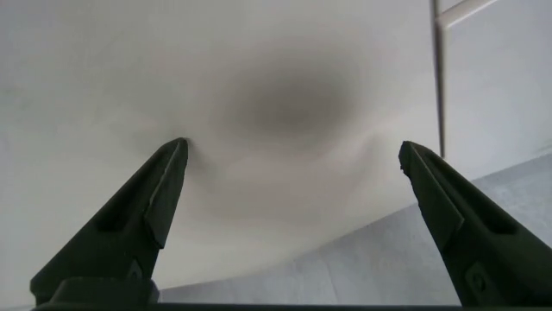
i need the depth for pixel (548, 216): Pixel (548, 216) appears at a camera distance of 0.448 m.
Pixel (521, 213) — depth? The camera sees pixel (521, 213) at a depth of 0.469 m.
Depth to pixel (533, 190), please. The picture puts pixel (533, 190) at a depth of 0.460 m.
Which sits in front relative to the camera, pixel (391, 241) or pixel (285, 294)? In the depth comparison of pixel (391, 241) and pixel (285, 294), the closer one is pixel (391, 241).
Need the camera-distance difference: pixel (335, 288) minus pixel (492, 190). How much farther pixel (335, 288) is than pixel (492, 190) from the camera: 0.097 m.
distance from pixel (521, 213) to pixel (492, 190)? Pixel (521, 213) and pixel (492, 190) sit about 0.052 m from each other.
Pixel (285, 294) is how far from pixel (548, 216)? Pixel (285, 294) lies at a distance from pixel (548, 216) of about 0.506 m.
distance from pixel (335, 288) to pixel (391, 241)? In the real scene, pixel (335, 288) and pixel (391, 241) are separated by 0.153 m, point to point.
